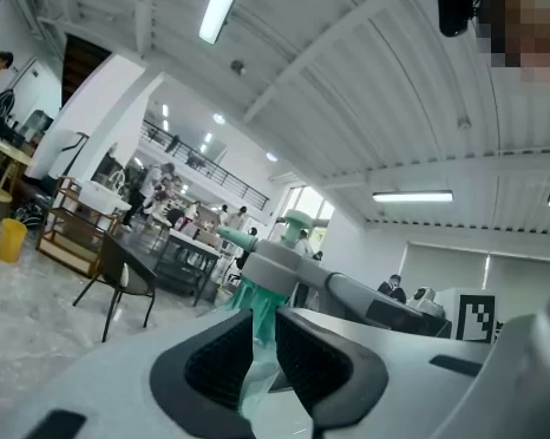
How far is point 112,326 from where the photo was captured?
94.0 cm

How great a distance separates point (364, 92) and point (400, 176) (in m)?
1.367

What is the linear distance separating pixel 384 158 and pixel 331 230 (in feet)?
9.778

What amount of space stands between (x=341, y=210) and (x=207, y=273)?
3.065 m

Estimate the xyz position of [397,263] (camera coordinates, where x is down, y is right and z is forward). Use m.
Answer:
(0.972, 2.726, 3.553)

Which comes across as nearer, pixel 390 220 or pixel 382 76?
pixel 382 76

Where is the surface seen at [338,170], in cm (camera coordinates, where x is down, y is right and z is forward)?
(-90.1, 117.2, 317.9)

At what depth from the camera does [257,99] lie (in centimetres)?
209.2

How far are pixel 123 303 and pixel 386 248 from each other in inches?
189.49

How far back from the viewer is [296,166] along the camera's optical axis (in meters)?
3.183

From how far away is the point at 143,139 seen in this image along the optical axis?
14.211 feet

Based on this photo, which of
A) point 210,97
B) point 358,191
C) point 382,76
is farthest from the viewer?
point 358,191

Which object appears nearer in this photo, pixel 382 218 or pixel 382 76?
pixel 382 76

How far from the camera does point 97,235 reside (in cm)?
146.8

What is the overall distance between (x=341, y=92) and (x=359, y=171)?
4.919ft

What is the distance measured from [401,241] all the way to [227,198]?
177.18 inches

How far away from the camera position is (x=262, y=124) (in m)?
2.766

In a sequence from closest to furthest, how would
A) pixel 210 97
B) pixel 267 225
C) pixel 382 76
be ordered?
pixel 382 76 → pixel 210 97 → pixel 267 225

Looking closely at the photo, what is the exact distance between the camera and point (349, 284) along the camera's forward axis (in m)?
0.159

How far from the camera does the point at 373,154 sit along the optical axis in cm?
240.8

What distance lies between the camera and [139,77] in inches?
65.96

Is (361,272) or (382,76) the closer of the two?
(382,76)

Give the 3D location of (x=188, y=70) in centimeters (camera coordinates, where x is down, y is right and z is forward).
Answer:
(-224.7, -124.3, 201.1)
